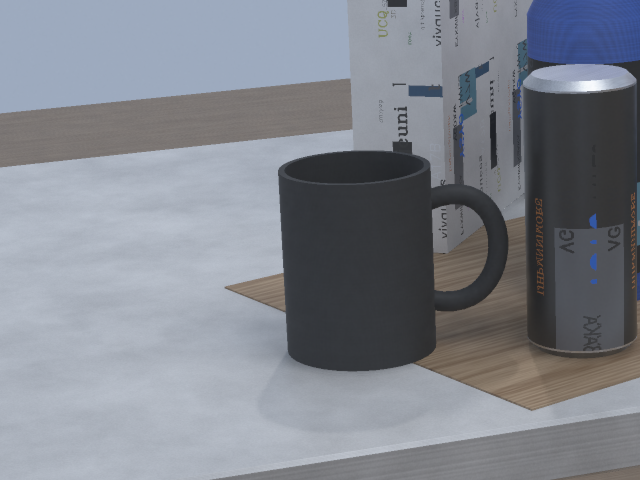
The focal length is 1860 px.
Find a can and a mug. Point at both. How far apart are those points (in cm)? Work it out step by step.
Can: at (581, 209), depth ≈ 86.3 cm
Mug: at (371, 258), depth ≈ 86.9 cm
Difference across the image ≈ 10.0 cm
Depth difference = 86.9 - 86.3 = 0.6 cm
Total distance = sqrt(difference across the image^2 + depth difference^2) = sqrt(10.0^2 + 0.6^2) = 10.0 cm
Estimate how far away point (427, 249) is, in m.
0.890
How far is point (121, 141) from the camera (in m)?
4.926
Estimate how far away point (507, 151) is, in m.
1.165
